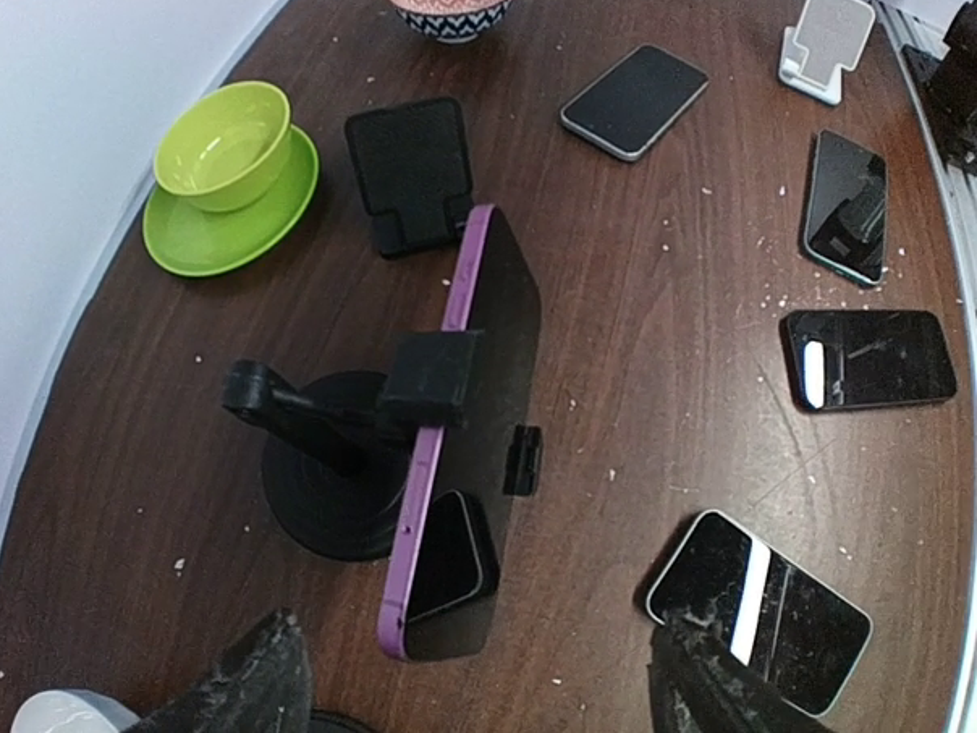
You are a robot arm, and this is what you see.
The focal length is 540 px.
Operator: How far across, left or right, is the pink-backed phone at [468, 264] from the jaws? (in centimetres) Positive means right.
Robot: -0.4
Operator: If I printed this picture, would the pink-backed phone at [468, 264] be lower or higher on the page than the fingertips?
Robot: higher
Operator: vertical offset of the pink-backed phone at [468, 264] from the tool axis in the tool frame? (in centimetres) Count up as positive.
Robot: 4.6
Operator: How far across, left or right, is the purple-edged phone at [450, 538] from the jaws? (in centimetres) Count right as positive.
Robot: -0.8
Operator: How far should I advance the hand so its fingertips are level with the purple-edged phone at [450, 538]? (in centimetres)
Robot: 5.0
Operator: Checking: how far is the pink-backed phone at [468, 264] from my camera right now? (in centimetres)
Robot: 16.5
